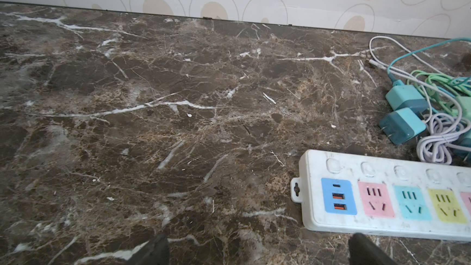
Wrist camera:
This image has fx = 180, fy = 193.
[request] With the gripper at the image centre, which of its sides is more likely to bump the teal plug at (401, 125), left or right?
[reply] right
[request] Which way should the long power strip at (365, 194) slide to get farther from the centre of the photo, right or left?
[reply] right
